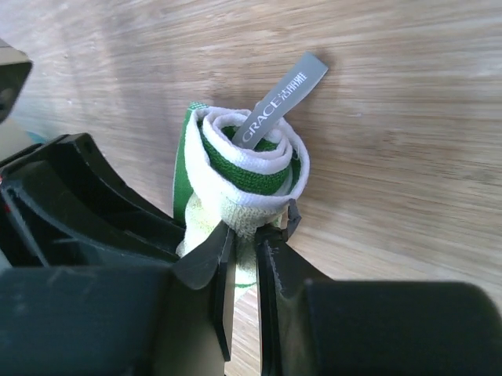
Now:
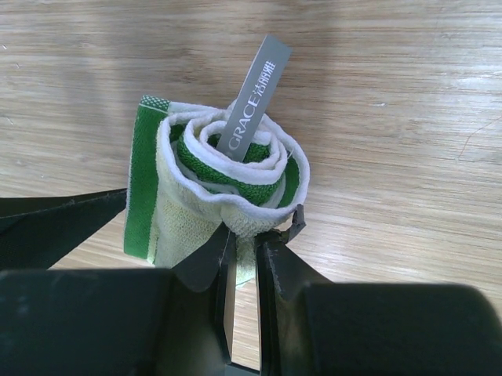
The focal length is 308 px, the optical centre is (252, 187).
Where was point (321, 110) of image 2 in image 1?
[308, 121]
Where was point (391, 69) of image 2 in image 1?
[362, 80]
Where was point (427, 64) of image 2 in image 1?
[394, 73]
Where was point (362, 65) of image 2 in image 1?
[337, 78]
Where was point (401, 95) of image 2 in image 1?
[374, 105]
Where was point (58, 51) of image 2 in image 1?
[142, 79]
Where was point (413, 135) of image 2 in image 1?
[391, 147]
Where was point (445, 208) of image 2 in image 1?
[436, 235]
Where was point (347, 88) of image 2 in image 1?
[327, 99]
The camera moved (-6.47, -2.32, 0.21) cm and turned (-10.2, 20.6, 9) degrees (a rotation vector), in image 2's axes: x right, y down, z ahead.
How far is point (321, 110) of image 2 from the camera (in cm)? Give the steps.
Match in image 1: (308, 121)
Lens distortion: small
With the camera's turn undone = (308, 121) rotated by (10.2, -20.6, -9) degrees = (180, 60)
Shift in x = 180 - 321 = -141 px
Pixels from centre = 180 - 252 = -72 px
Depth = (focal length * move right - pixels from centre * move ahead) / shift = (308 * (-6.47) - (-72) * 0.21) / (-141) = (-1992.76 - (-15.12)) / (-141) = -1977.64 / (-141) = 14.0 cm
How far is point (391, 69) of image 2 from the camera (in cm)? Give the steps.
Match in image 1: (362, 80)
Lens distortion: small
With the camera's turn undone = (362, 80) rotated by (10.2, -20.6, -9) degrees = (228, 13)
Shift in x = 228 - 391 = -163 px
Pixels from centre = 228 - 252 = -24 px
Depth = (focal length * move right - pixels from centre * move ahead) / shift = (308 * (-6.47) - (-24) * 0.21) / (-163) = (-1992.76 - (-5.04)) / (-163) = -1987.72 / (-163) = 12.2 cm
